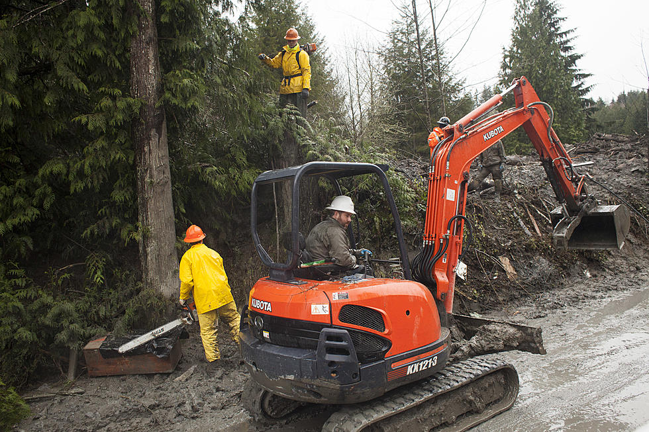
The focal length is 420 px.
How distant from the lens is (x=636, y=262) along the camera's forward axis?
966 centimetres

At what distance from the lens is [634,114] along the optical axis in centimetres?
2966

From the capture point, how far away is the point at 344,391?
323 centimetres

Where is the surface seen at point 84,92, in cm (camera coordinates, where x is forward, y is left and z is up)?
(554, 316, 163)

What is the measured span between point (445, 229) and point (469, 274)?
378 centimetres

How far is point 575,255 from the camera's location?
9031 millimetres

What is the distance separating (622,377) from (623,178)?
999cm

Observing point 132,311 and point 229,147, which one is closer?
point 132,311

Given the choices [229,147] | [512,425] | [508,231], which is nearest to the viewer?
[512,425]

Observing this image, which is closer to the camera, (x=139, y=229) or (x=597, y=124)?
(x=139, y=229)

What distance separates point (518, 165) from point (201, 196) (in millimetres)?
9734

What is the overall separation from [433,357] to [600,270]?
7.26 m

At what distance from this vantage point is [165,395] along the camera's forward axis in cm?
464

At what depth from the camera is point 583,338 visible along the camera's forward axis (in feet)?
19.0

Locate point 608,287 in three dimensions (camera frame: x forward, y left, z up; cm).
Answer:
(824, -557, -140)

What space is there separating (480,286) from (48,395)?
6763mm

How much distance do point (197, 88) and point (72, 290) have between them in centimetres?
337

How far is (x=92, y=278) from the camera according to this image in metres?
6.01

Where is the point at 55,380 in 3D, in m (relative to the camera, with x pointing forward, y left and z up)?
(5.06, 3.24, -1.97)

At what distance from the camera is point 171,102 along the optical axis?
584cm

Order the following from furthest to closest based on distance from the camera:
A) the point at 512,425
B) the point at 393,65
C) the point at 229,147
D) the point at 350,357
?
the point at 393,65
the point at 229,147
the point at 512,425
the point at 350,357

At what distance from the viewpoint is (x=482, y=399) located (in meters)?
4.12

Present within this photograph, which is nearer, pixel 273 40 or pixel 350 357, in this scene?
pixel 350 357
